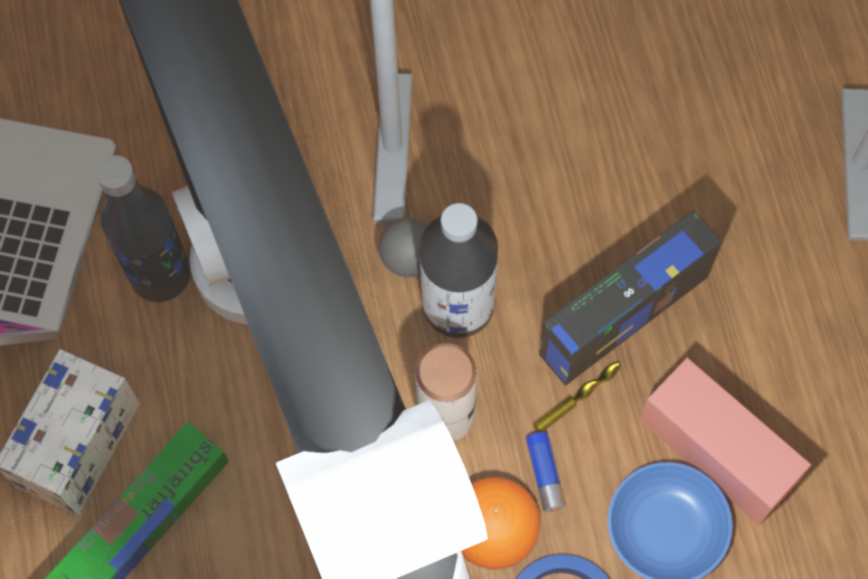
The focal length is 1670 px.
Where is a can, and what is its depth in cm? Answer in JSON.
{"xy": [448, 386], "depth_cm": 142.7}
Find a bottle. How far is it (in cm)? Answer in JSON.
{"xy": [458, 272], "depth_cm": 144.3}
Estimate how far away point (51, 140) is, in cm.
165.0
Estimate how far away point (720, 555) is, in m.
1.483
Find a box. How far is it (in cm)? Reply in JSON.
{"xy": [628, 298], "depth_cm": 149.8}
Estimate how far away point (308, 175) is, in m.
1.039
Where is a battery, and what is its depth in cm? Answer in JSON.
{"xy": [545, 472], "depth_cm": 151.5}
